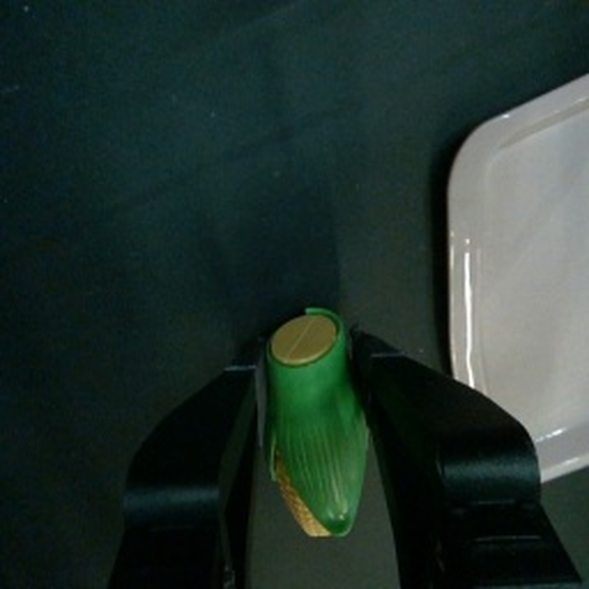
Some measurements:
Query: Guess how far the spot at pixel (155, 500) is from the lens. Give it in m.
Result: ~0.07 metres.
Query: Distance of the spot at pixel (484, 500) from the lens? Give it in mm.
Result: ~72 millimetres.
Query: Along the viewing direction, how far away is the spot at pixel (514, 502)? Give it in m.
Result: ~0.07 metres.
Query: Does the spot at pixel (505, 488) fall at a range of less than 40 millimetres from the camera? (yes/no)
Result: No.
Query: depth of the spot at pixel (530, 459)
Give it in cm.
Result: ~7 centimetres.
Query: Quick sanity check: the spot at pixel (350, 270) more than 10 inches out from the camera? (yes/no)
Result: No.
